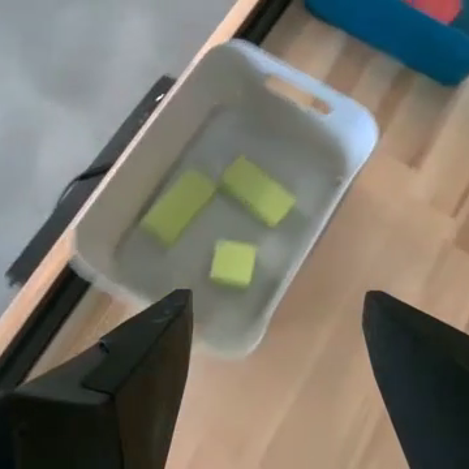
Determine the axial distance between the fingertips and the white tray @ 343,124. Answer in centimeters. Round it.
23 cm
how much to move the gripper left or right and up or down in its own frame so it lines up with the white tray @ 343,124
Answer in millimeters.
Right: 60 mm, up: 28 mm
